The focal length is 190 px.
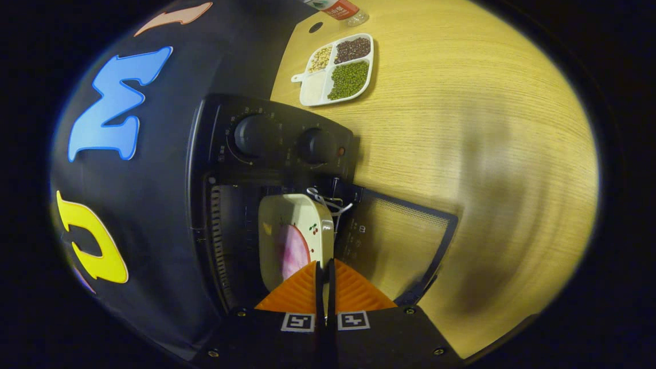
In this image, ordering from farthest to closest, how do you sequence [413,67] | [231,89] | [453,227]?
[231,89] > [413,67] > [453,227]

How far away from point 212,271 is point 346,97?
0.289 m

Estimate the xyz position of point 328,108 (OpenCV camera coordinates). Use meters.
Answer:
(0.001, -0.140, 0.273)

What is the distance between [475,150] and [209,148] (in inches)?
9.14

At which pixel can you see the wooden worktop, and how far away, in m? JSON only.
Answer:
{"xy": [469, 120], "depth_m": 0.135}

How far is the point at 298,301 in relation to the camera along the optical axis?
0.081 metres

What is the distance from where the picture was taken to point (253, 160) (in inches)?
5.38

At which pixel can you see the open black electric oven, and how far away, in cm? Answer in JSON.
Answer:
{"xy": [252, 166], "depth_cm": 13.9}

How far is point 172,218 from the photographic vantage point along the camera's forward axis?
12.99 inches

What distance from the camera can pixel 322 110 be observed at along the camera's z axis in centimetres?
28.2

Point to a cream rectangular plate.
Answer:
(297, 229)

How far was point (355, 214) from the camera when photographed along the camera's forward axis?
0.679 ft

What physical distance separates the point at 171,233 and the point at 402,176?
0.525 metres

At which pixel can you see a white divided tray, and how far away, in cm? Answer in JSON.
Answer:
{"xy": [337, 71], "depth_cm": 24.0}

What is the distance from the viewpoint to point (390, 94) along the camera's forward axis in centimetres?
19.8

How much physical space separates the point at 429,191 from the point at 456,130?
8.0 cm

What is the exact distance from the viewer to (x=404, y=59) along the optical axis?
175 mm

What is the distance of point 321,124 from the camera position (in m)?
0.179

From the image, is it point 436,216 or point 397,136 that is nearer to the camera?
point 436,216

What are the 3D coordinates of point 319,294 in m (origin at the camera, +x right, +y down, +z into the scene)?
(-0.005, 0.073, 0.090)

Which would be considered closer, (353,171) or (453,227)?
(453,227)
